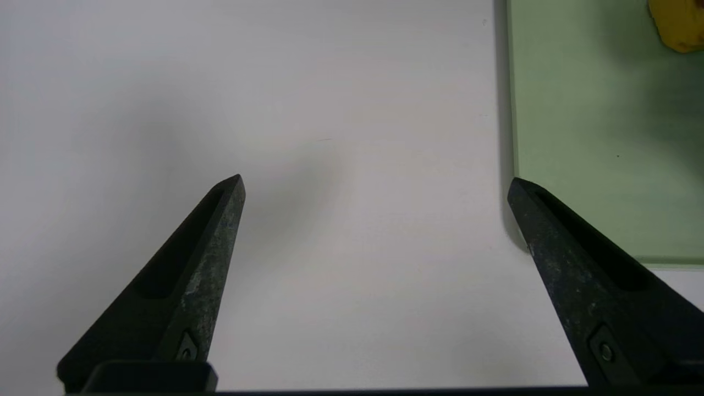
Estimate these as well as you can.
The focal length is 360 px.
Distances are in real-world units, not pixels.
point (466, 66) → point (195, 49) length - 22.6 centimeters
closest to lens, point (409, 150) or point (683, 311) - Point (683, 311)
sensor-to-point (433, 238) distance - 27.1 centimeters
